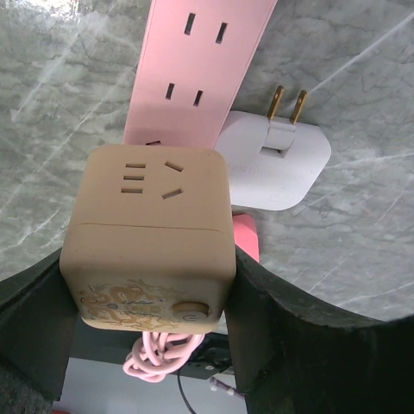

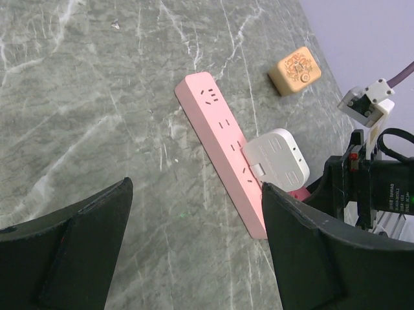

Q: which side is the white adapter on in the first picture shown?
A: right
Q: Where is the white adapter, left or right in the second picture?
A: right
